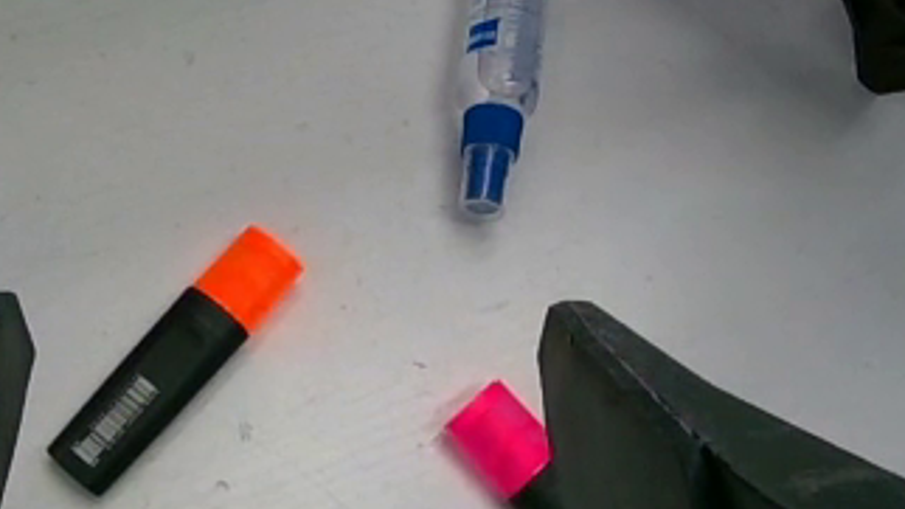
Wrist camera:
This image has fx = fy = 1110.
Prompt: After a quarter turn counterclockwise, is the orange highlighter at [175, 358] above or below the blue-capped bottle at [496, 63]?
Response: below

Prompt: When listing objects in order starting from the image's right edge, does the pink highlighter at [496, 440] come after or before the gripper?
Response: before

Prompt: If the image is rotated 180 degrees, which side of the blue-capped bottle at [496, 63] does the orange highlighter at [175, 358] end up on: right or left?
Response: right

Prompt: If the items were listed from top to bottom as they appear in the image, would the pink highlighter at [496, 440] come before the orange highlighter at [175, 358]?
Response: no

